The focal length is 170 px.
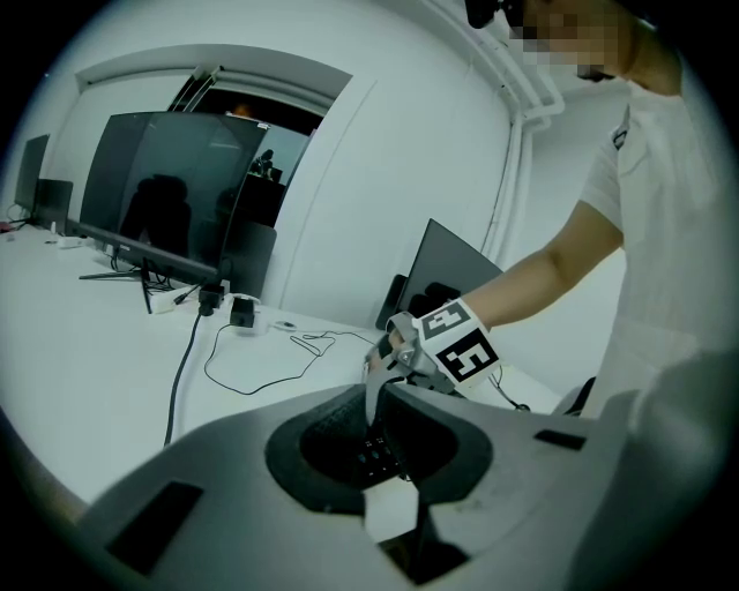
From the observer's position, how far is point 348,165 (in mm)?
580

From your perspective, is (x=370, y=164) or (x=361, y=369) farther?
(x=370, y=164)

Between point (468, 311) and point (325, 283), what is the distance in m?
0.58

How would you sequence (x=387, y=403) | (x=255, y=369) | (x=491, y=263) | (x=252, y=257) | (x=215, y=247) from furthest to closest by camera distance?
1. (x=491, y=263)
2. (x=252, y=257)
3. (x=215, y=247)
4. (x=255, y=369)
5. (x=387, y=403)

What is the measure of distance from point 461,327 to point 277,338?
408 millimetres

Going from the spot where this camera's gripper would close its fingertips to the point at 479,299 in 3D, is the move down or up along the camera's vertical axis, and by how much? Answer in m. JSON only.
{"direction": "up", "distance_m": 0.047}

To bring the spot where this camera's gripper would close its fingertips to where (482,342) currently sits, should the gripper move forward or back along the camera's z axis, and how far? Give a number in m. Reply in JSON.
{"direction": "forward", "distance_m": 0.041}

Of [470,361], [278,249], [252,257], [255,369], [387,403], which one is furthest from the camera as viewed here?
[278,249]

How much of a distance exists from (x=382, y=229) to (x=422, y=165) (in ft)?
1.25

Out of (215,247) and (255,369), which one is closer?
(255,369)

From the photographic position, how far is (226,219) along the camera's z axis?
294 mm

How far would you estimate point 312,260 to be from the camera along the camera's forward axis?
63.3 cm

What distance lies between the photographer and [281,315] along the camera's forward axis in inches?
20.80

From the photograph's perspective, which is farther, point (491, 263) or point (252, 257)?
point (491, 263)

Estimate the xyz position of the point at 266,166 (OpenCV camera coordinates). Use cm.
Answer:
(-49.8, -61.8, 64.5)

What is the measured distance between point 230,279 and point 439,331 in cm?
60.0

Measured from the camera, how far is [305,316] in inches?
23.58

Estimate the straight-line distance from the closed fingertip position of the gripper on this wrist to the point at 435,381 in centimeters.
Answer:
12.9

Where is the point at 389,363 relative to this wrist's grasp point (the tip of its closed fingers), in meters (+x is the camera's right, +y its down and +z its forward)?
(0.016, 0.028, 0.089)

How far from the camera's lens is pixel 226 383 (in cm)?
21.1

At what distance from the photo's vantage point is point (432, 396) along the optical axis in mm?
82

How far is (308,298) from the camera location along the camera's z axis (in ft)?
2.19

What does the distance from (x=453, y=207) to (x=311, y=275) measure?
794 mm

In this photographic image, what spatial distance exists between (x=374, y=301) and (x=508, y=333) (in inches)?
38.63

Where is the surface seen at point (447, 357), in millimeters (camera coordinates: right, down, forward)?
(79, 63, 162)

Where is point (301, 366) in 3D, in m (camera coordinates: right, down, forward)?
(-0.143, 0.151, 0.336)

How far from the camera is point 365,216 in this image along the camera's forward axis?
663 mm
